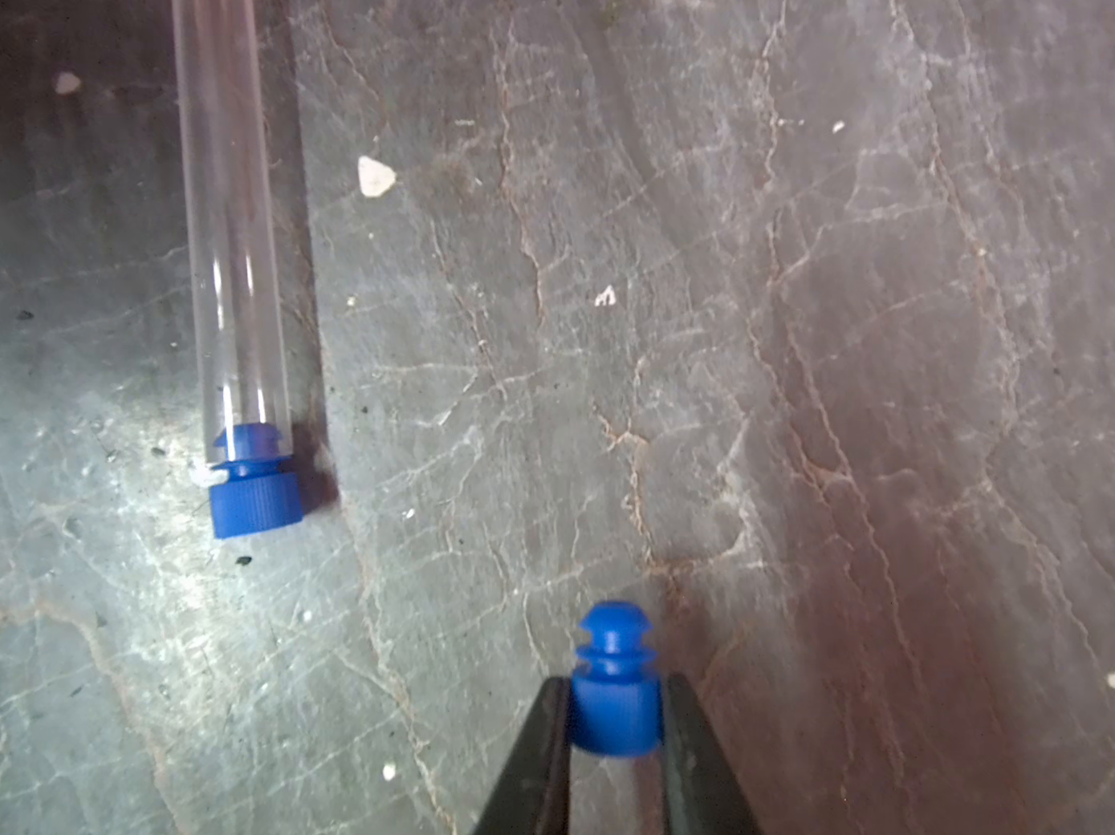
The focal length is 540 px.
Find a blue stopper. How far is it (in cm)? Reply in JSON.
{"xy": [612, 717], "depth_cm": 8.7}
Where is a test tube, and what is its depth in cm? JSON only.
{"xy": [249, 446], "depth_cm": 10.8}
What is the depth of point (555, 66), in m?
0.135
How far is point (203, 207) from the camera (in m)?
0.118
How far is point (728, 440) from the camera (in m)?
0.139
